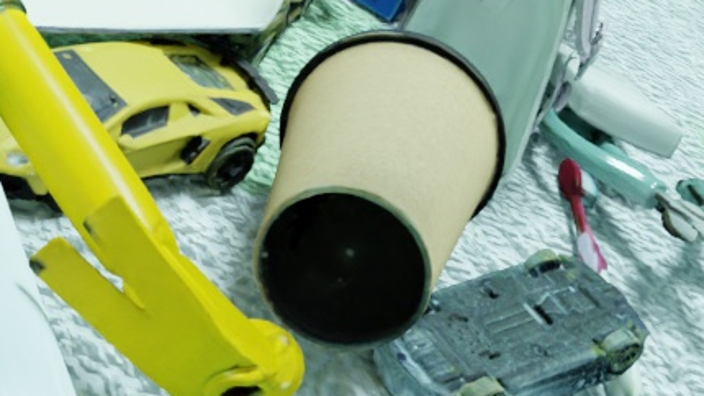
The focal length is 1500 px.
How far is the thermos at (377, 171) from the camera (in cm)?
56.4
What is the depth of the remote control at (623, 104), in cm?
81.9
